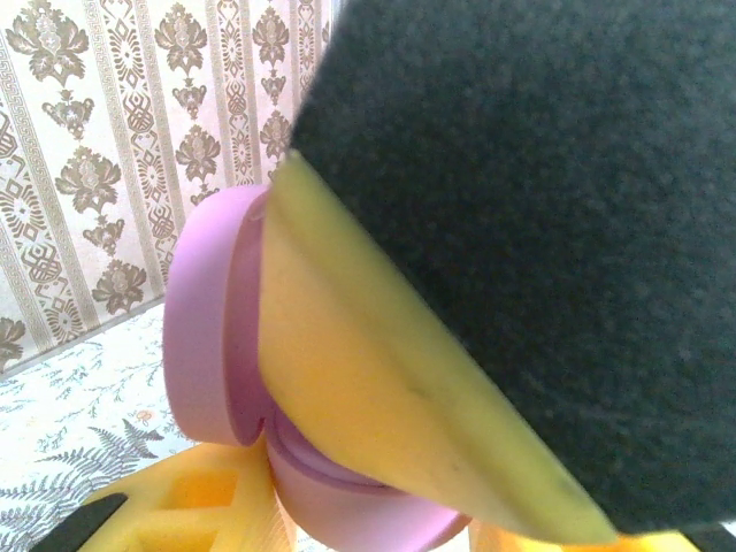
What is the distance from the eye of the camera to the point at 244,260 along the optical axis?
62 mm

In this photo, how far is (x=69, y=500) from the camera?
0.340 meters

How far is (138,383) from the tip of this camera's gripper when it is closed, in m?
0.431

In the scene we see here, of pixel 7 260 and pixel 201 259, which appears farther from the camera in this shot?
pixel 7 260

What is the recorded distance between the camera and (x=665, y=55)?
0.025 metres

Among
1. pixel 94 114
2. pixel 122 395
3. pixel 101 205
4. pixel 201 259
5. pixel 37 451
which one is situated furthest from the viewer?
pixel 101 205

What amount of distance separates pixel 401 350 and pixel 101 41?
561 mm

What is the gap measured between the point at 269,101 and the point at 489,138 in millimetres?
694

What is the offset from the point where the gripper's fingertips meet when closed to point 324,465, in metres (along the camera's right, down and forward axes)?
(-0.008, -0.008, -0.032)

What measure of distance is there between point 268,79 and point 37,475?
0.540 meters

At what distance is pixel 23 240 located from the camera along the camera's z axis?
0.454 m

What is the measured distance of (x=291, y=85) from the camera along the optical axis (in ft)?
2.228

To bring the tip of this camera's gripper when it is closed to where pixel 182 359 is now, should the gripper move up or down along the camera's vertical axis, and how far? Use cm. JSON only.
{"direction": "up", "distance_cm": 2.4}

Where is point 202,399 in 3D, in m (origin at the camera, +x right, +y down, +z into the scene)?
(-0.021, 0.015, 0.055)

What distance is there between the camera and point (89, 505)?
0.061m

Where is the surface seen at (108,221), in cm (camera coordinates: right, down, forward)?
(-30.7, -6.5, 51.9)

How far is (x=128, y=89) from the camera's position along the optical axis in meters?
0.489

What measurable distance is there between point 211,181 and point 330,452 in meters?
0.626

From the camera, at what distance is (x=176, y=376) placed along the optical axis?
2.12 inches

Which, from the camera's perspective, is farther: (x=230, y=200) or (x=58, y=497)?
(x=58, y=497)

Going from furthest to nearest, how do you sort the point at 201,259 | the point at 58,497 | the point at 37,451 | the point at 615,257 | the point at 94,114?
the point at 94,114
the point at 37,451
the point at 58,497
the point at 201,259
the point at 615,257

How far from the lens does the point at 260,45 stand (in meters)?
0.611

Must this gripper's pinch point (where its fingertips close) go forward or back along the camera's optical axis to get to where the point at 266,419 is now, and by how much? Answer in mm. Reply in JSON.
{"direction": "back", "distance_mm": 21}

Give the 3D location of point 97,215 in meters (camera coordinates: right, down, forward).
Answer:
(-0.313, -0.070, 0.506)

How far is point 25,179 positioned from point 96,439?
26.4 cm

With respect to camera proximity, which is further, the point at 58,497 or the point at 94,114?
the point at 94,114

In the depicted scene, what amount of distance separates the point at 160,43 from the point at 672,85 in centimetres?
59.6
